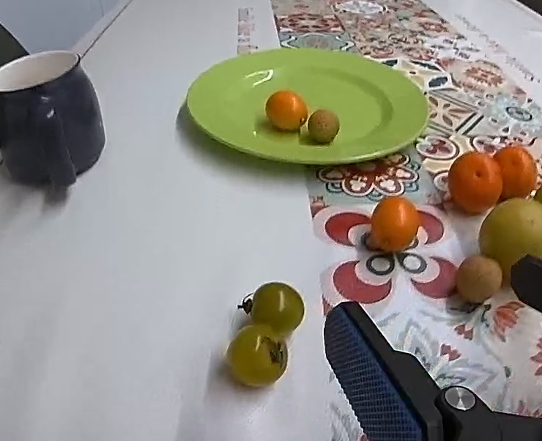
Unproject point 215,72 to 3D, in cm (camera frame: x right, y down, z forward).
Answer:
(-5.2, -14.9, 43.4)

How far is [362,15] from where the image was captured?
657 mm

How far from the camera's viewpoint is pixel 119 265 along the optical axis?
26.6 centimetres

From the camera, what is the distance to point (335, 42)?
0.558 meters

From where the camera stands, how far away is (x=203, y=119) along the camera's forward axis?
361 millimetres

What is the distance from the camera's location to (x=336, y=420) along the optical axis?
197mm

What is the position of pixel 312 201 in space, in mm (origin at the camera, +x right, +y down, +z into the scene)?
(29, -13, 316)

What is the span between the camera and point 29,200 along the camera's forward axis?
0.310 meters

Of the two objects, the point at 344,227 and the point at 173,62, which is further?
the point at 173,62

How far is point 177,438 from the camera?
7.36 inches

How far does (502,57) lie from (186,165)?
48.4 centimetres

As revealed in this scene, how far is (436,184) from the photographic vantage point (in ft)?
1.084

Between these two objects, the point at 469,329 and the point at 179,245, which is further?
the point at 179,245

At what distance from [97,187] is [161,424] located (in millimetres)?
198

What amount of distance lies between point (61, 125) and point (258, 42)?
0.332 m

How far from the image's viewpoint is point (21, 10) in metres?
1.162

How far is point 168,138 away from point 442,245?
0.240m

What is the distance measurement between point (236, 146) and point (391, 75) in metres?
0.204

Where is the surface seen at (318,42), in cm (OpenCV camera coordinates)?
(7.0, -22.8, 55.6)

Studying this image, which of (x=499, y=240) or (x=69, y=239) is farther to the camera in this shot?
(x=69, y=239)

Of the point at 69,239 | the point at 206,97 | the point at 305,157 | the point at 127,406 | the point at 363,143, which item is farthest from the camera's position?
the point at 206,97

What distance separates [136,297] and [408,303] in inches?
6.15

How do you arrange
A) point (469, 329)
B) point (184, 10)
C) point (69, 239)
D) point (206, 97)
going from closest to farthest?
point (469, 329)
point (69, 239)
point (206, 97)
point (184, 10)
